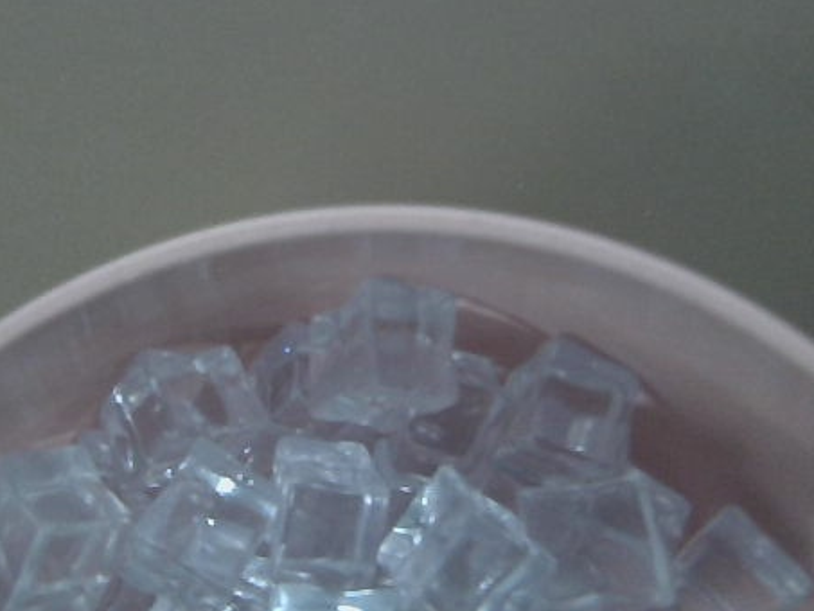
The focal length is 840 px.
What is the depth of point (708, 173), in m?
0.21
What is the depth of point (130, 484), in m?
0.17
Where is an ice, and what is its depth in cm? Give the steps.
Position in the image: (309, 462)
Edge pixels: (282, 510), (384, 515)
Apparent span = sqrt((384 - 282)^2 + (515 - 510)^2) = 102 px
True span: about 1.9 cm
Distance from the camera = focal length * true span / apparent span = 840 * 1.9 / 102 = 15.6 cm
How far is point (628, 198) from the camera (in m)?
0.21
